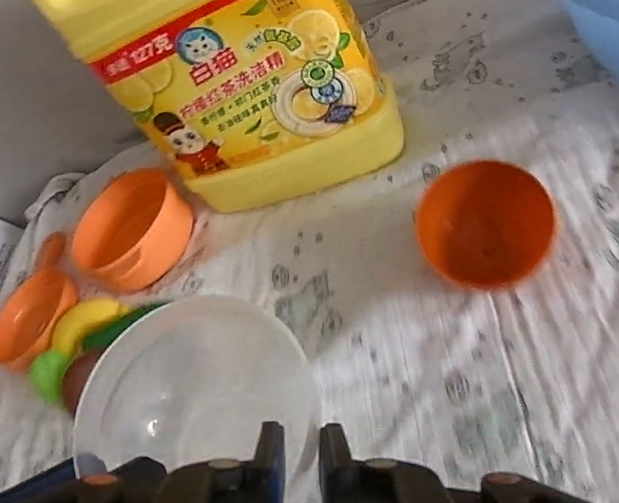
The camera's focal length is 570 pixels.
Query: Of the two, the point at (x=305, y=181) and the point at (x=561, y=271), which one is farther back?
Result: the point at (x=305, y=181)
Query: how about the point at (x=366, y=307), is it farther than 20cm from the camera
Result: yes
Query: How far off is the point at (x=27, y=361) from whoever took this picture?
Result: 37.4cm
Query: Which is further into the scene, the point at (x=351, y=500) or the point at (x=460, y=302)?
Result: the point at (x=460, y=302)
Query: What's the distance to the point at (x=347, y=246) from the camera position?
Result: 31.5cm
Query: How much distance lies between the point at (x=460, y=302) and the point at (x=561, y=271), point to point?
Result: 5.2cm
